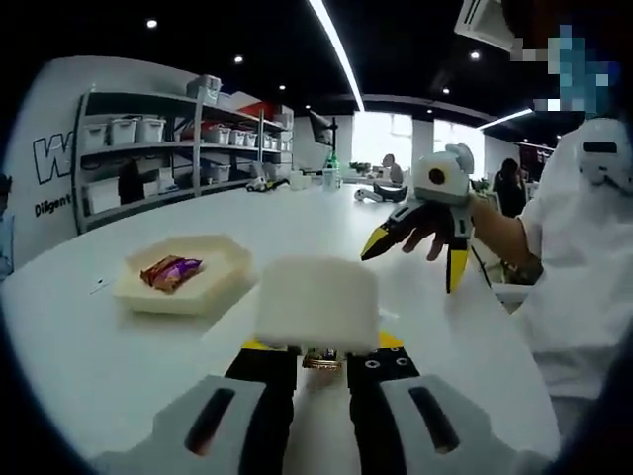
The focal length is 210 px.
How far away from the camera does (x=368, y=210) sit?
746 mm

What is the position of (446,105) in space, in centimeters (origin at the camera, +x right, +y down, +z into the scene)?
(295.3, -310.7, 352.9)

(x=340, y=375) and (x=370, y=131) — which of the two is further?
(x=370, y=131)

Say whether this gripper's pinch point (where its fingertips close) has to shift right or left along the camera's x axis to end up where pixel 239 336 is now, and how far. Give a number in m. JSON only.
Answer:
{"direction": "left", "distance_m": 0.073}

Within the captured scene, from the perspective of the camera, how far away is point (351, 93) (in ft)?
13.292

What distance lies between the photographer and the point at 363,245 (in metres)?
0.402

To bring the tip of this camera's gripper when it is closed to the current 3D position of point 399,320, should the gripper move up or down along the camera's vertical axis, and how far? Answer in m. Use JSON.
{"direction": "down", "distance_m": 0.037}

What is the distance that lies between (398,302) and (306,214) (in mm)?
472

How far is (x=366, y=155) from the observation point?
5.199 meters

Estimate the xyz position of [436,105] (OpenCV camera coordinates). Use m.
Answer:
(2.705, -3.091, 3.619)

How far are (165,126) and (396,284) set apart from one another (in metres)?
3.049

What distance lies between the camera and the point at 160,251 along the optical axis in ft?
0.918

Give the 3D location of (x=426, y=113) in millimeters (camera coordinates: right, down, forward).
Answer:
(2829, -3323, 4355)

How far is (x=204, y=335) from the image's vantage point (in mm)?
160

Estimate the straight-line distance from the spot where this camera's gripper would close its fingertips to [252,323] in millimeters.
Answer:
98

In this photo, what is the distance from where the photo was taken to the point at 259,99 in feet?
11.927

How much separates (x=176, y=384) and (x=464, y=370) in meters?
0.237

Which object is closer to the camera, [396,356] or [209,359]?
[396,356]

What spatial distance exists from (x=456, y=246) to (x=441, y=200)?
7.8cm

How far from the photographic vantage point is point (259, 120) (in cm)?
307.2

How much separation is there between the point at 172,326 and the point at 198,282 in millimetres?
86

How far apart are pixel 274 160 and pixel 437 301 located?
15.105 feet

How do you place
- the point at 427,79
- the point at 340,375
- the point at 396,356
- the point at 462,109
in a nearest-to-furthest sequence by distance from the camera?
the point at 396,356
the point at 340,375
the point at 427,79
the point at 462,109

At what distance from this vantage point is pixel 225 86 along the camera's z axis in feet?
8.759

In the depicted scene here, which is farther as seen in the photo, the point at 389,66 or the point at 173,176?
the point at 389,66

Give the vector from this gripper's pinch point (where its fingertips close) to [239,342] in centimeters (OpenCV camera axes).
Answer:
(-7.0, 4.4, 3.6)

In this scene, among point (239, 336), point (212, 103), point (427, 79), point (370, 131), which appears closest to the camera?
point (239, 336)
